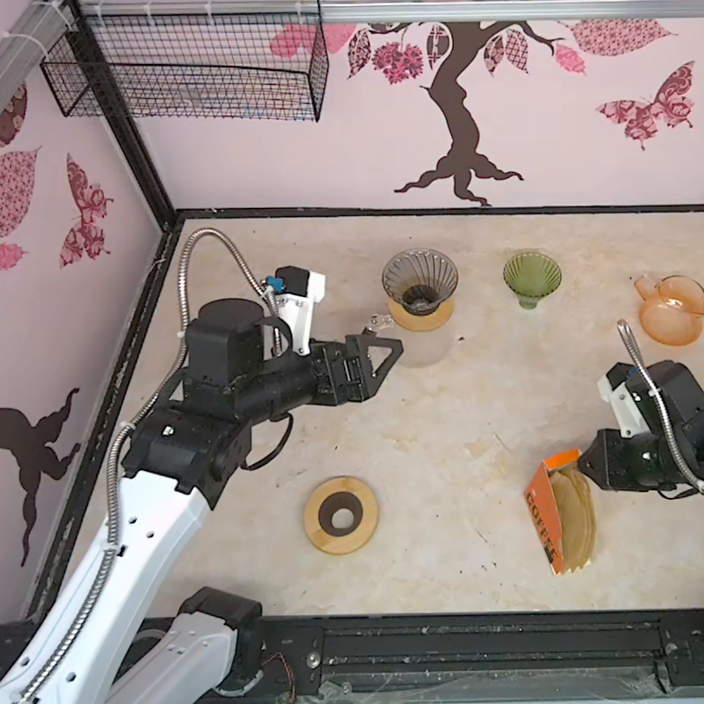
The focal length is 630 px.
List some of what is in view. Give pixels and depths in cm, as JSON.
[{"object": "black wire basket", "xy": [261, 52], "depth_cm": 96.2}, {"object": "green glass dripper", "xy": [532, 274], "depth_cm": 107.5}, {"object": "black base rail", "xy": [390, 659], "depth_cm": 76.2}]
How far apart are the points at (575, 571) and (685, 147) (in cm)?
78.0
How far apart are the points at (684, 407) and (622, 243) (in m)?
0.60
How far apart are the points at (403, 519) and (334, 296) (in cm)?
40.4
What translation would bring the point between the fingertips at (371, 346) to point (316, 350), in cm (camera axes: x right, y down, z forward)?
-4.5, -0.9, -9.9
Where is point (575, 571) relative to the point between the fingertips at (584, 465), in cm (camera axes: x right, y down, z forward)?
-0.9, 14.2, 1.1
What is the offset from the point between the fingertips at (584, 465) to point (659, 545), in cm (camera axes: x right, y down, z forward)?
10.9, 11.8, 3.5
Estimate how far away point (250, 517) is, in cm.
86.3
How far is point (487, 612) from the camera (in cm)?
79.3
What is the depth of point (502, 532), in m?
0.85
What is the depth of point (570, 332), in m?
1.06
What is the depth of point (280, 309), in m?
0.65
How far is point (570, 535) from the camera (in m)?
0.81
